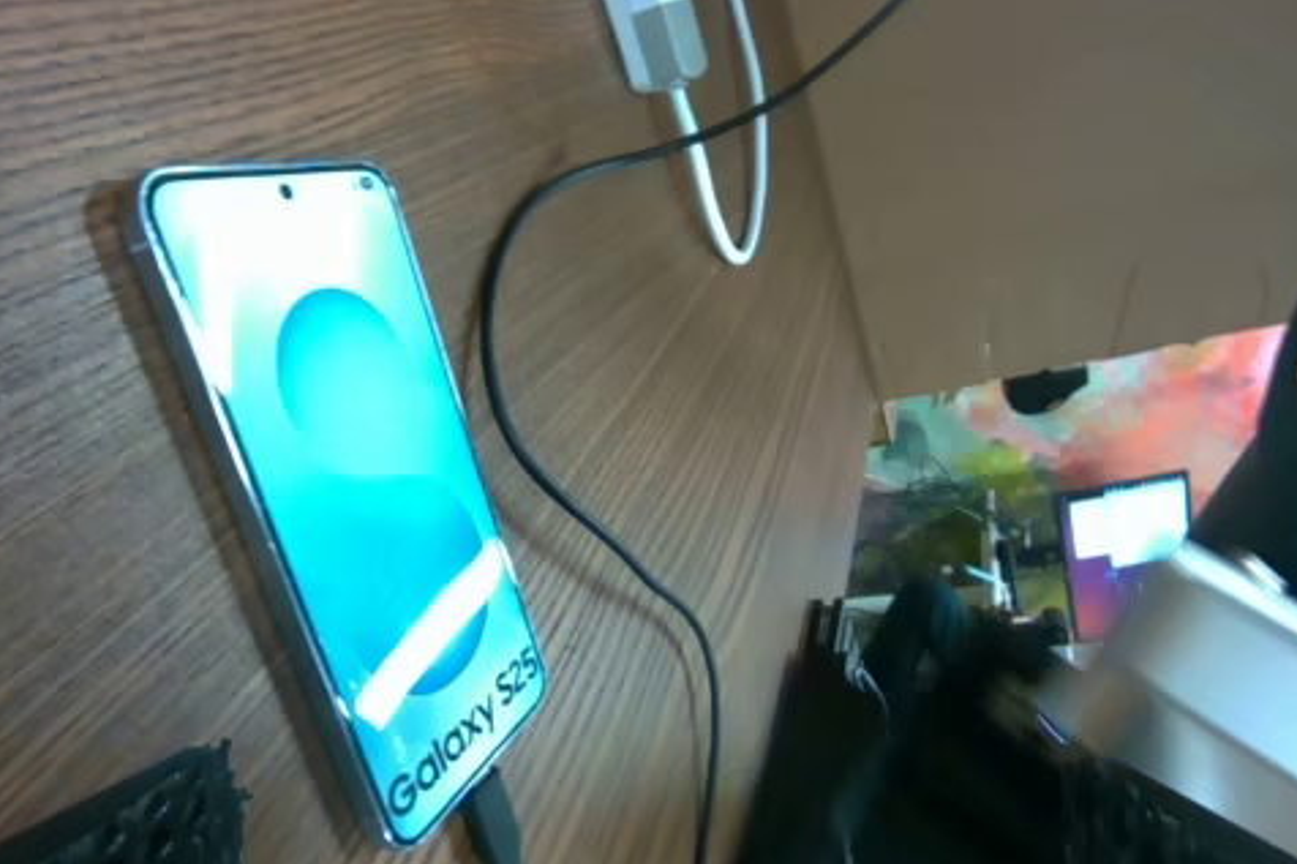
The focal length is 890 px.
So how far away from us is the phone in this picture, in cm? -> 17.6cm.
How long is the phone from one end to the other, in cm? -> 14.3cm.
